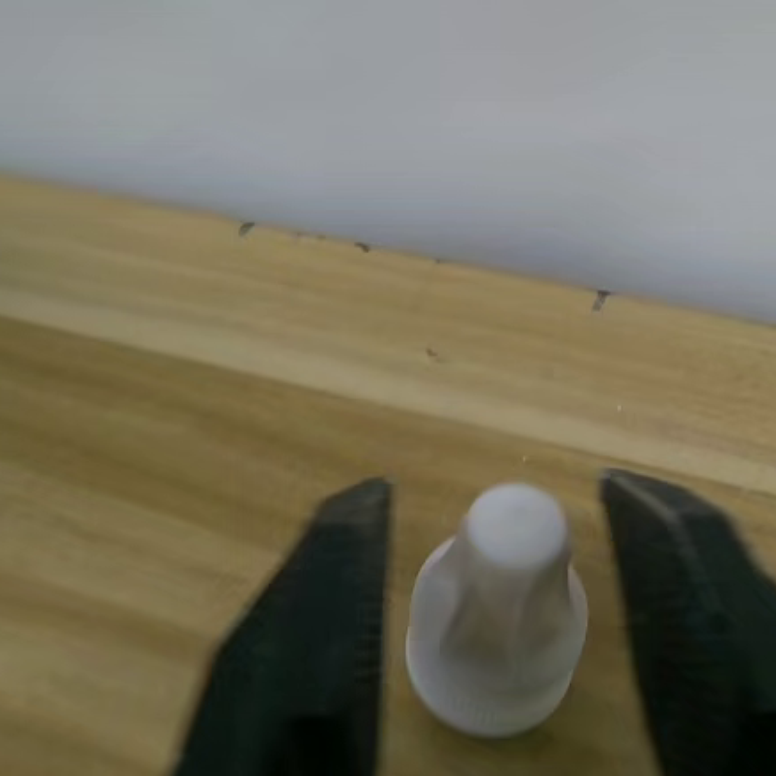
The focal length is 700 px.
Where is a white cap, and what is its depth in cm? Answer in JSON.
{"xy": [497, 623], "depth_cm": 9.2}
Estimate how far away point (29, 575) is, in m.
0.124
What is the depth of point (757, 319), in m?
0.208
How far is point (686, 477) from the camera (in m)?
0.145
